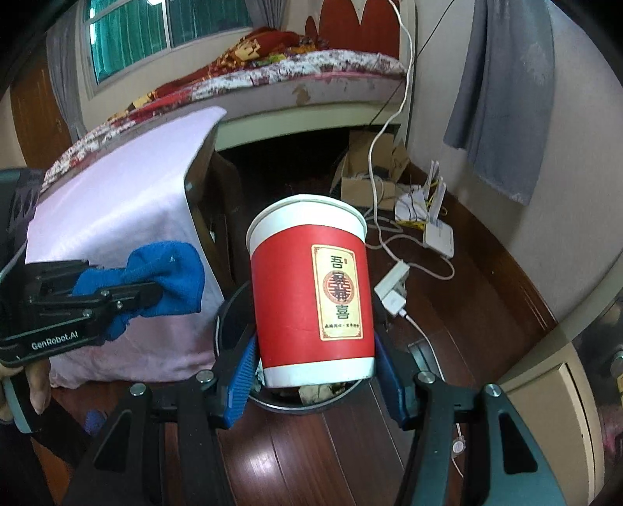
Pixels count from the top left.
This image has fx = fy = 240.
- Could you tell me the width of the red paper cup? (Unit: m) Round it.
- Looks like 0.05 metres.
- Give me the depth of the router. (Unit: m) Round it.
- That's 0.70 metres.
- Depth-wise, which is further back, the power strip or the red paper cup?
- The power strip.
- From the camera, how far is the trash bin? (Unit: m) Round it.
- 0.35 metres, roughly.
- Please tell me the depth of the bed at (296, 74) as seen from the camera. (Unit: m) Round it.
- The depth is 0.60 metres.
